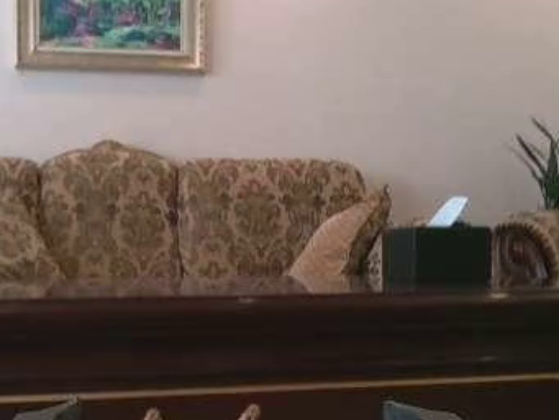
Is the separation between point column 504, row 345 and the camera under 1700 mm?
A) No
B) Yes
B
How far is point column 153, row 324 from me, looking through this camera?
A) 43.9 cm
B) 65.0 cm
B
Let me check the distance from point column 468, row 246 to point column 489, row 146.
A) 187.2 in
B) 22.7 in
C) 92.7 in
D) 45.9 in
C
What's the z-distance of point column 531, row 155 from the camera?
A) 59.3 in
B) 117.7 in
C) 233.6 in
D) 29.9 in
B
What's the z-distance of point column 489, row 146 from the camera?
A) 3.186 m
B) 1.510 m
A
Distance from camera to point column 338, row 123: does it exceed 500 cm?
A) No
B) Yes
A
